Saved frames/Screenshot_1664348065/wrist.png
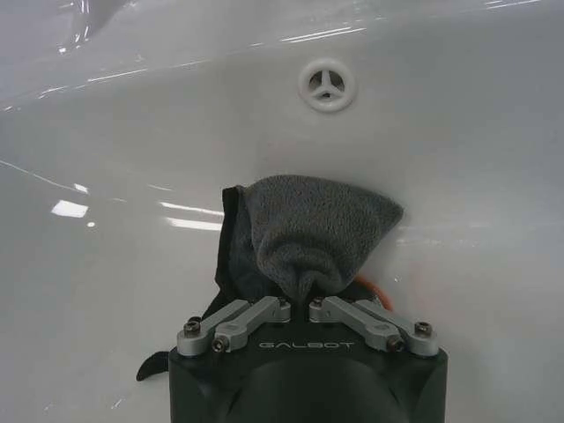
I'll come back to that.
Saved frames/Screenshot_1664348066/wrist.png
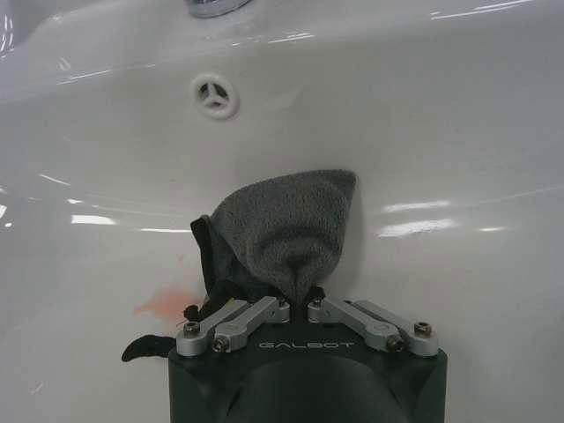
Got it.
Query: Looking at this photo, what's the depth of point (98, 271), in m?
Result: 0.262 m
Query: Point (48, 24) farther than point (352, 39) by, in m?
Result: 0.077 m
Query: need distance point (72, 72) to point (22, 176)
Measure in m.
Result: 0.102 m
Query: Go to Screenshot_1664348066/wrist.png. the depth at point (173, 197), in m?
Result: 0.246 m
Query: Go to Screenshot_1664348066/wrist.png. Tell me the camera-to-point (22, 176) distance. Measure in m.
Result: 0.269 m
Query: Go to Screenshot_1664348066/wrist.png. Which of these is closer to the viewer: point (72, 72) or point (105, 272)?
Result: point (72, 72)
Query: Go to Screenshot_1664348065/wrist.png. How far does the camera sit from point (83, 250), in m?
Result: 0.261 m
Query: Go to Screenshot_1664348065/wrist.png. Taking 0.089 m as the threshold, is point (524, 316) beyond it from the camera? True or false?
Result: true
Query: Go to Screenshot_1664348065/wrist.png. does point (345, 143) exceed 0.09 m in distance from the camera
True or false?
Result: true
